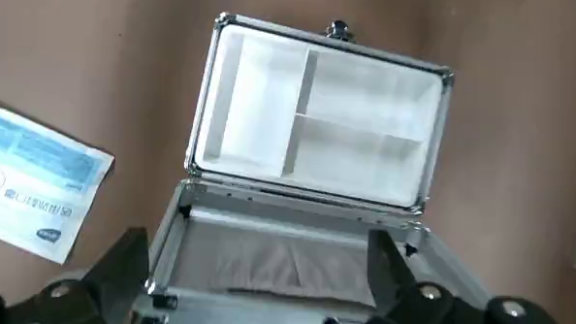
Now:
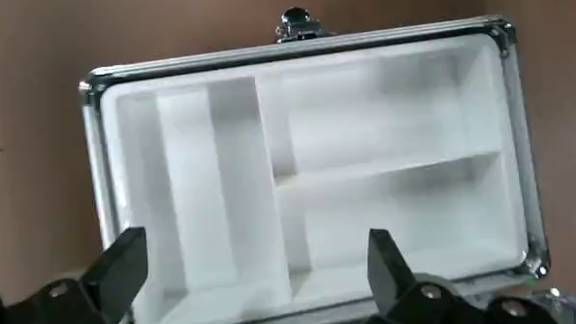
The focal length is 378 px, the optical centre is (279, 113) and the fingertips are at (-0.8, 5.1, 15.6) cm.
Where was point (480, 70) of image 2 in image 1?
[428, 95]
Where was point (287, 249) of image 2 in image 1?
[287, 152]
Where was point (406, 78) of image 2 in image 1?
[389, 84]
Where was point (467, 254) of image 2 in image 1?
[384, 192]
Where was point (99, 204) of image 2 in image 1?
[201, 92]
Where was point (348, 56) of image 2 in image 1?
[364, 59]
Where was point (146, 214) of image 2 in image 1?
[218, 105]
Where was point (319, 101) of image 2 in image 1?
[337, 78]
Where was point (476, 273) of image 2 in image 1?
[385, 202]
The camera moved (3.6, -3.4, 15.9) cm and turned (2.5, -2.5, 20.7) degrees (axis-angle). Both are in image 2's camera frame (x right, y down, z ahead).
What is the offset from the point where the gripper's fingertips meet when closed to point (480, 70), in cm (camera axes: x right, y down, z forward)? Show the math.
Match in image 1: (428, 95)
Lens distortion: small
With the camera's turn undone = (428, 95) rotated by (-2.5, 2.5, -20.7) degrees = (433, 56)
Disparity in x = 433 - 480 = -47 px
Pixels from centre = 433 - 279 = 154 px
Depth = (focal length * move right - pixels from centre * move ahead) / disparity = (378 * 3.6 - 154 * 15.9) / (-47) = (1360.8 - 2448.6) / (-47) = -1087.8 / (-47) = 23.1 cm
Right of the camera = (x - centre x) * depth / focal length = (480 - 279) * 23.1 / 378 = 12.3 cm
Down from the camera = (y - centre y) * depth / focal length = (70 - 113) * 23.1 / 378 = -2.6 cm
From the fingertips = (right, down, depth) - fingertips = (12.3, -2.6, 23.1) - (-0.8, 5.1, 15.6) = (13.1, -7.7, 7.5) cm
Is that point where the fingertips would close? no
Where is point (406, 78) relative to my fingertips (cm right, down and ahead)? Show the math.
Match in image 1: (389, 84)
Lens distortion: small
With the camera's turn undone = (389, 84) rotated by (-2.5, 2.5, -20.7) degrees = (392, 60)
Disparity in y = 60 - 78 = -18 px
Pixels from centre = 60 - 113 = -53 px
Depth = (focal length * move down - pixels from centre * move ahead) / disparity = (378 * (-3.4) - (-53) * 15.9) / (-18) = (-1285.2 - (-842.7)) / (-18) = -442.5 / (-18) = 24.6 cm
Right of the camera = (x - centre x) * depth / focal length = (406 - 279) * 24.6 / 378 = 8.3 cm
Down from the camera = (y - centre y) * depth / focal length = (78 - 113) * 24.6 / 378 = -2.3 cm
From the fingertips = (right, down, depth) - fingertips = (8.3, -2.3, 24.6) - (-0.8, 5.1, 15.6) = (9.1, -7.4, 9.0) cm
Is that point where the fingertips would close? no
